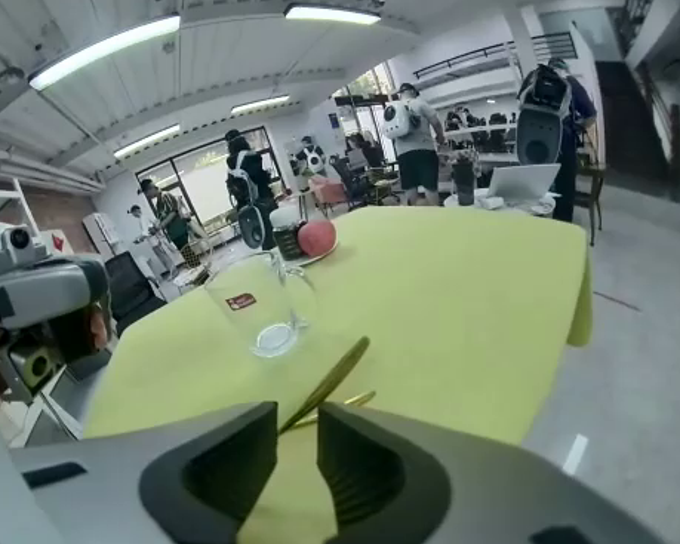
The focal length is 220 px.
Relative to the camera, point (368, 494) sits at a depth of 61 mm.
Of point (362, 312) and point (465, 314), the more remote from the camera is point (362, 312).
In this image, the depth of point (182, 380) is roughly 205 mm.
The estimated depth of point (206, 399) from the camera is 176 mm.
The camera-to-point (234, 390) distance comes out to 183 mm.
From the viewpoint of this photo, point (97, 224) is 2150 mm away.
